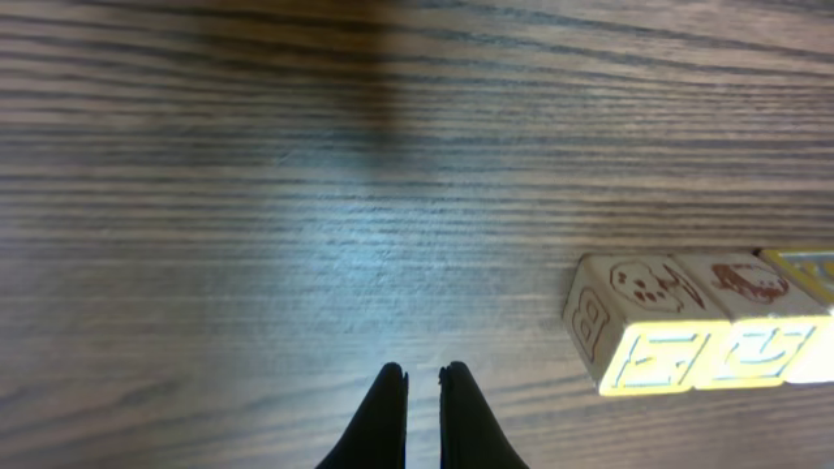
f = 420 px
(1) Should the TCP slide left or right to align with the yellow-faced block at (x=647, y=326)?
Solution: Right.
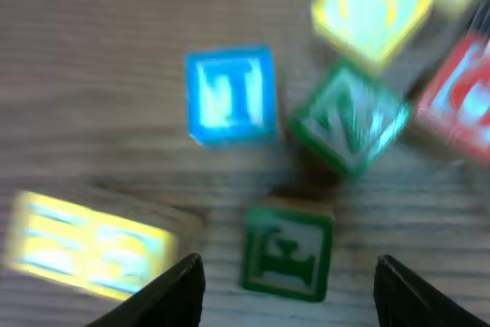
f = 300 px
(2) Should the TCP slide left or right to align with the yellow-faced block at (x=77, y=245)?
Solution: Left.
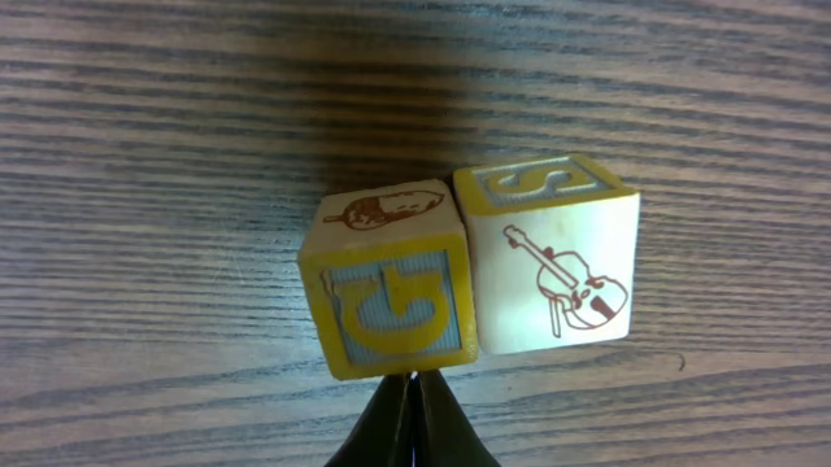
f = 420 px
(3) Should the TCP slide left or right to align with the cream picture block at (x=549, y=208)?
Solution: Right.
